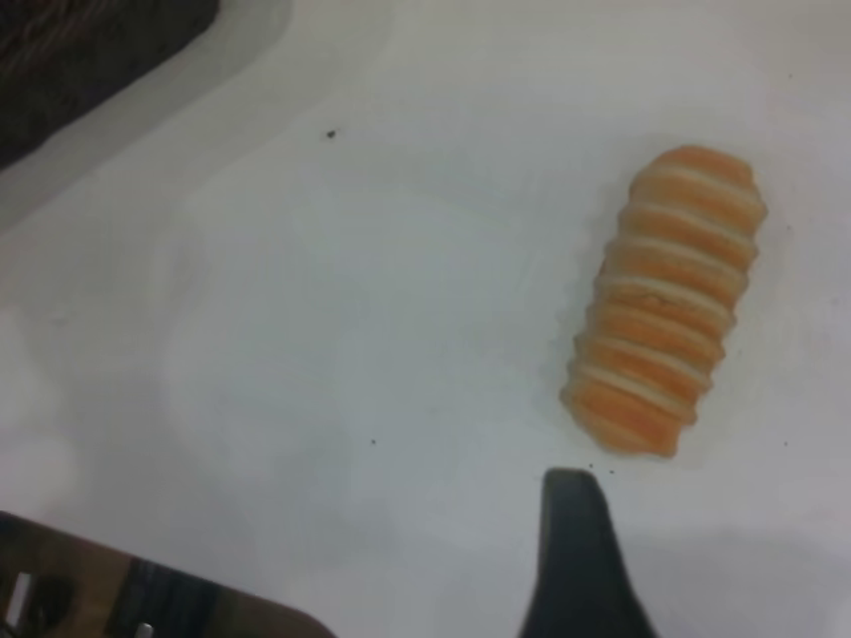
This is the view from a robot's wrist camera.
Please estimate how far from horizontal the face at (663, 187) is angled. ~19°
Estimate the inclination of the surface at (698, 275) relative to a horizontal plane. ~15°
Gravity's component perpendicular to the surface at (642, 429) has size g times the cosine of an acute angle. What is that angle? ~27°
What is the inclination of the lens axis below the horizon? ~71°
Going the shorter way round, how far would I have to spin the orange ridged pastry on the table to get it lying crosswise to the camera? ~69°
